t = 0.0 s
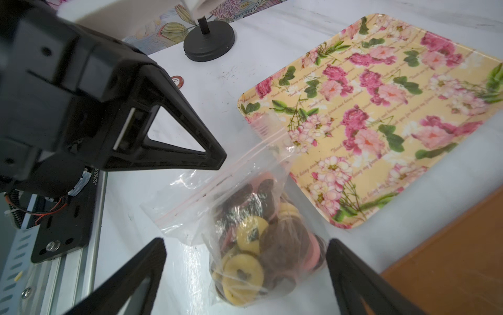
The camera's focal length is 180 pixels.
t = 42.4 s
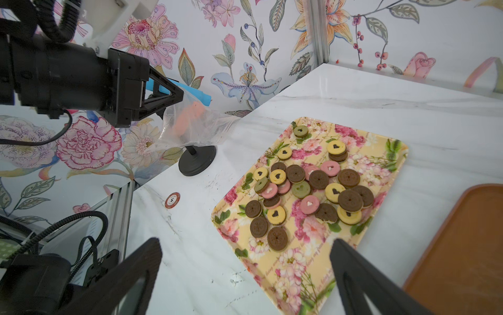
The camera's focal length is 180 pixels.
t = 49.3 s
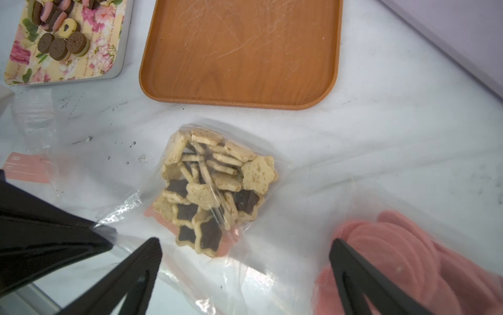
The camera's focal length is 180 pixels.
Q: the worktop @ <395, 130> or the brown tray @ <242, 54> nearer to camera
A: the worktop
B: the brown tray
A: A
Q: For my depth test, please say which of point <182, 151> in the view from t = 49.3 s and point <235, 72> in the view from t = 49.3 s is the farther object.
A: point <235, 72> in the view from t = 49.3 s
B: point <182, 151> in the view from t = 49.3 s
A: A
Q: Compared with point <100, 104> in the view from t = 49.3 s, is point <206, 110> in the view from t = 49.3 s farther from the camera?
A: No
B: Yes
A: A
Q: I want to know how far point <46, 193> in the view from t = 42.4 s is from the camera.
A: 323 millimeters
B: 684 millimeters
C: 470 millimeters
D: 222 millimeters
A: C
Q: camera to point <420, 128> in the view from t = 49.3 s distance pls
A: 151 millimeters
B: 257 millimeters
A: A
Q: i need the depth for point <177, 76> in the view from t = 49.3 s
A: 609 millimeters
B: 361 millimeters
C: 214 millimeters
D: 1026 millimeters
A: C
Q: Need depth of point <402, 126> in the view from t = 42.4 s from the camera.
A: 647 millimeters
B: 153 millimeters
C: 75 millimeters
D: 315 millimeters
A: D
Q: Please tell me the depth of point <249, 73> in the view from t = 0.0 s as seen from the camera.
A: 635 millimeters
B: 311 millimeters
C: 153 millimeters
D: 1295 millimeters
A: B
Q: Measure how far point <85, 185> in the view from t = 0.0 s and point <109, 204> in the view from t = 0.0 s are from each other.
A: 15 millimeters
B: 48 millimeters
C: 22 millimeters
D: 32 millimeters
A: B
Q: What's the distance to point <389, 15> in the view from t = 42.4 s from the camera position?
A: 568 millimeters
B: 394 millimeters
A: B
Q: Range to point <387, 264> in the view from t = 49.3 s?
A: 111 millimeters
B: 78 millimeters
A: A
